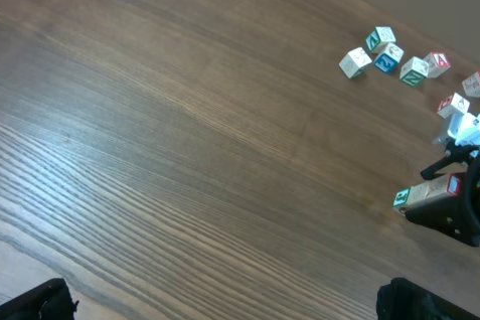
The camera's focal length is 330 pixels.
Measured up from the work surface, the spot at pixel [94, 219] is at 0.0cm.
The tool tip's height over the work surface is 27.5cm.
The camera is 37.4cm above the work surface.
